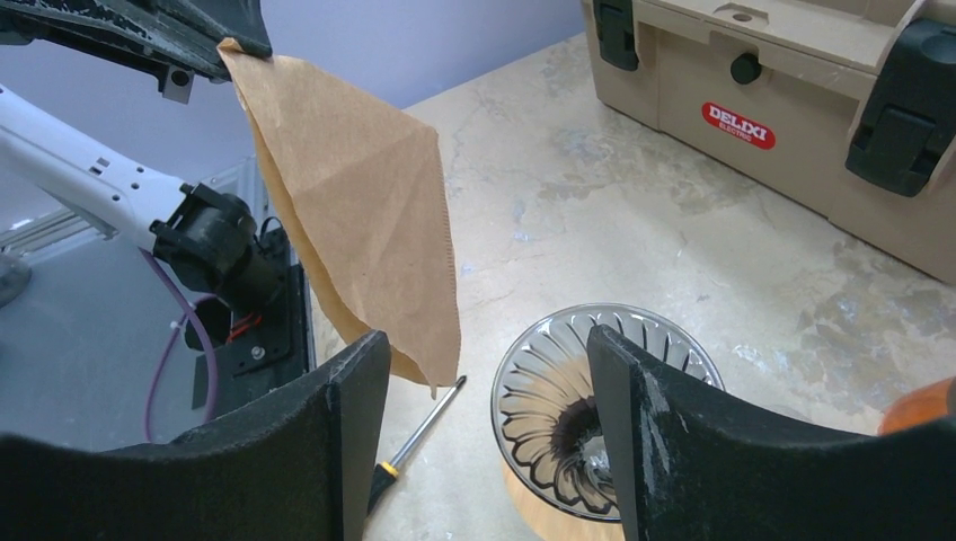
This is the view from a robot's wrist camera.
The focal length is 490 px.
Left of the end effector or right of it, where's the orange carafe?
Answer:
right
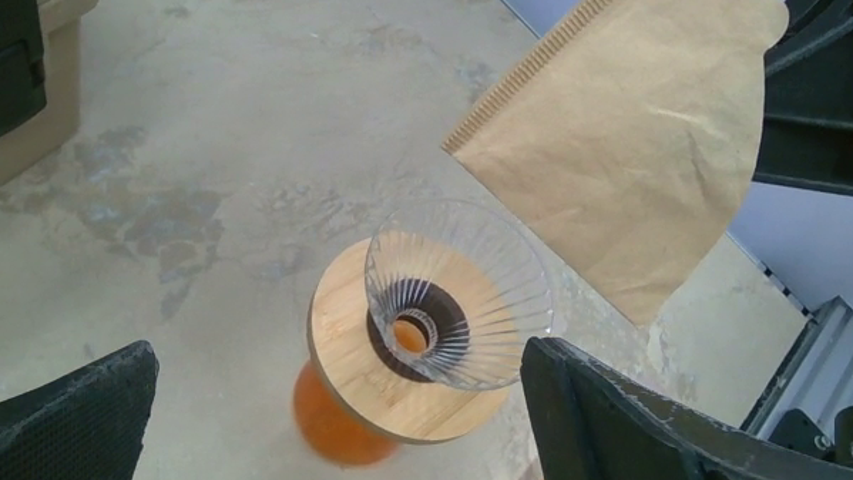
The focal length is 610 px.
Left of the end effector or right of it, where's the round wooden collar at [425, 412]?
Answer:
right
